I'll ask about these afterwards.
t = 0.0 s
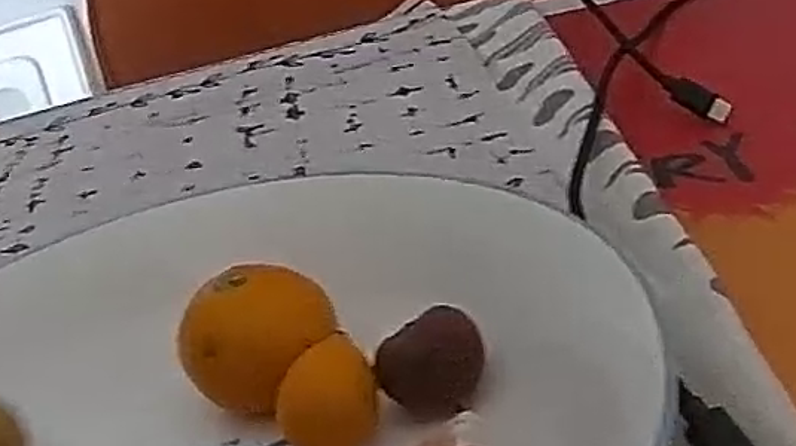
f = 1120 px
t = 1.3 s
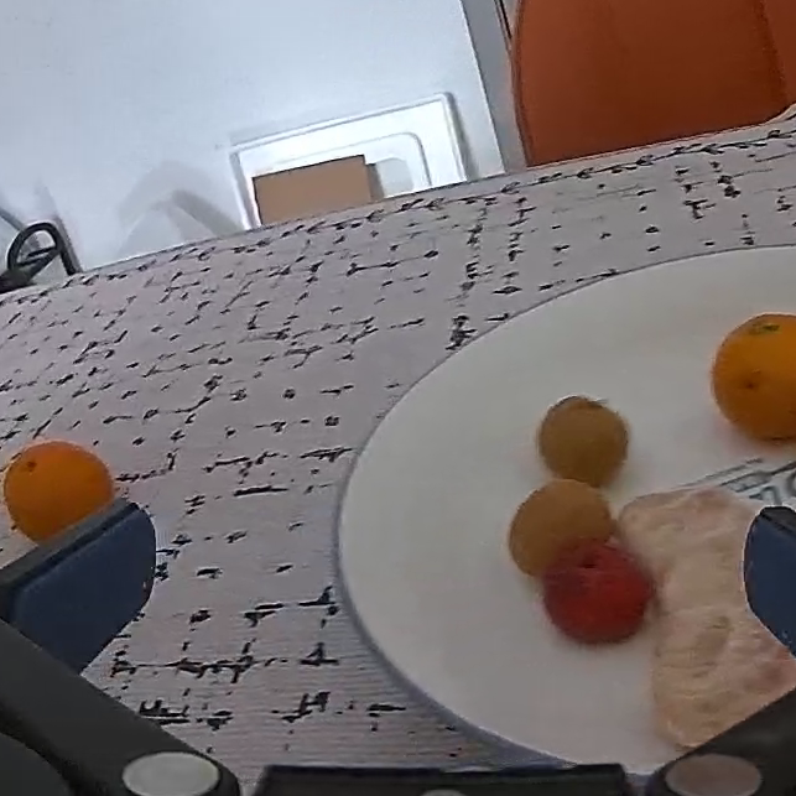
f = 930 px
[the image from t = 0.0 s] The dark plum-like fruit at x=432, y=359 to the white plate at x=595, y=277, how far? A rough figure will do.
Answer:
0.04 metres
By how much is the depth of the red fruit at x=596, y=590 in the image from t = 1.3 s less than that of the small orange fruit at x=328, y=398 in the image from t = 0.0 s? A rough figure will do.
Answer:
0.04 metres
